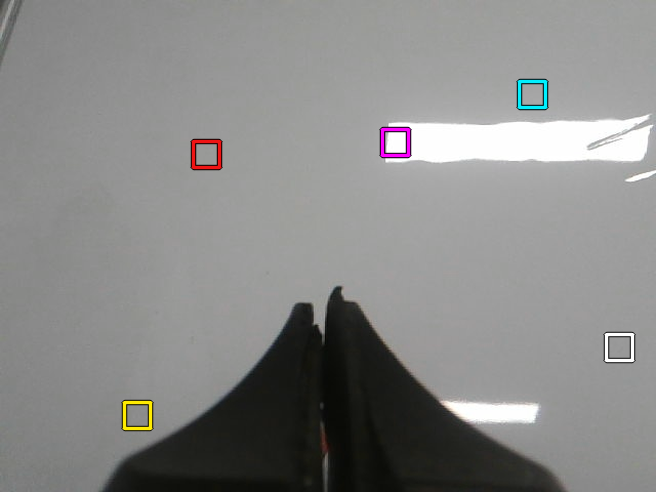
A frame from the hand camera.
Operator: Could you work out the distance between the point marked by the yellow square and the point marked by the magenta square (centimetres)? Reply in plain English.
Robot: As the crow flies, the point marked by the yellow square to the point marked by the magenta square is 30 cm.
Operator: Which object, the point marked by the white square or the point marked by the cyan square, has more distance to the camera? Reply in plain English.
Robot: From the camera's viewpoint, the farther of the point marked by the white square and the point marked by the cyan square is the point marked by the cyan square.
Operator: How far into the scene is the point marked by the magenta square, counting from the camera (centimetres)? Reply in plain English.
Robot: The distance from the camera to the point marked by the magenta square is 45 cm.
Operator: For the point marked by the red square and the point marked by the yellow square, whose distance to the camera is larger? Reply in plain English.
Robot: Of the point marked by the red square and the point marked by the yellow square, the one farther from the camera is the point marked by the red square.
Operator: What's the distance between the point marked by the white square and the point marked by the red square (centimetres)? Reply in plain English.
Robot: The distance of the point marked by the white square from the point marked by the red square is about 38 cm.
